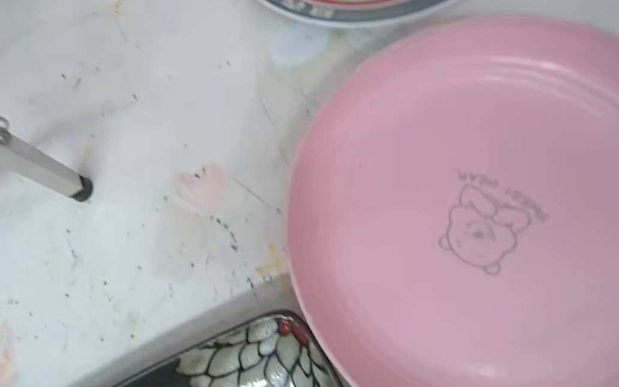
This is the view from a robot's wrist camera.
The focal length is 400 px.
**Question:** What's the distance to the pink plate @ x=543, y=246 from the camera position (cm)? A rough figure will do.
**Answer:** Roughly 24 cm from the viewpoint.

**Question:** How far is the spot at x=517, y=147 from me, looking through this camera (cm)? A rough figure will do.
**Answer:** Around 25 cm.

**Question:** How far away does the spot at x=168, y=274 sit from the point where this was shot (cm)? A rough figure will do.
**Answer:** Depth: 24 cm.

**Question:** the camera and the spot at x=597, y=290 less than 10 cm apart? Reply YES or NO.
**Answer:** NO

